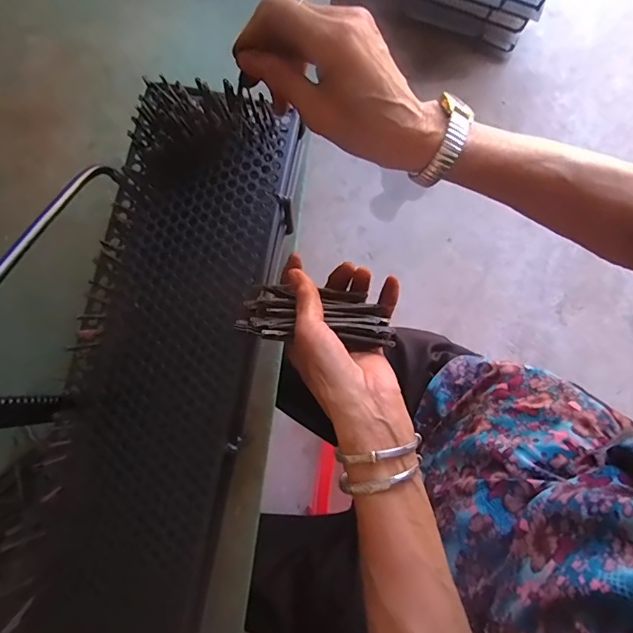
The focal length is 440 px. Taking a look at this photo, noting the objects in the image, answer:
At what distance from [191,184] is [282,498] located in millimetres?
790

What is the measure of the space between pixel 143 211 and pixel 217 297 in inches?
4.26

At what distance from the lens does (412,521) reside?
0.29m

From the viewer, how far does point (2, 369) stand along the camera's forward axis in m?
0.46

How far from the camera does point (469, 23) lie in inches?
44.79

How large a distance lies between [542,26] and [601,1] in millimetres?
184

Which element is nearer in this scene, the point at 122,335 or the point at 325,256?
the point at 122,335

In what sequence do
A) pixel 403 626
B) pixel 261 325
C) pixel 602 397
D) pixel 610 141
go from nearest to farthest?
pixel 403 626
pixel 261 325
pixel 602 397
pixel 610 141

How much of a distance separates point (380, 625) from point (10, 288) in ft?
1.50

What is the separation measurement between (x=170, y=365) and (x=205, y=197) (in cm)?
15.0

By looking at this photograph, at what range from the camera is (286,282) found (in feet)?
1.20

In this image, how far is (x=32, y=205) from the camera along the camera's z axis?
1.561 ft

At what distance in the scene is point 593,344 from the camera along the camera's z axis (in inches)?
43.04

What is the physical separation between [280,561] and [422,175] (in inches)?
16.17

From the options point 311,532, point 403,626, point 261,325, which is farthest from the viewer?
point 311,532

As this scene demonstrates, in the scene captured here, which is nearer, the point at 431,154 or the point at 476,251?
the point at 431,154

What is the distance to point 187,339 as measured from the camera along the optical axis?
1.203 feet

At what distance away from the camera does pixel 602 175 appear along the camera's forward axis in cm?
32.1

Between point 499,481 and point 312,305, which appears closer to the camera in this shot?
point 312,305

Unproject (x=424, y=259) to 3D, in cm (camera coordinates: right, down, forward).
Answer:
(27.5, -14.5, 110.9)

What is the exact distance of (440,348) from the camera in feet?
1.66

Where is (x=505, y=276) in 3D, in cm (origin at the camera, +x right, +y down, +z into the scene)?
(49.1, -10.3, 113.1)

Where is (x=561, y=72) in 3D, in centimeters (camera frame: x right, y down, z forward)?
(72.5, -72.2, 128.9)
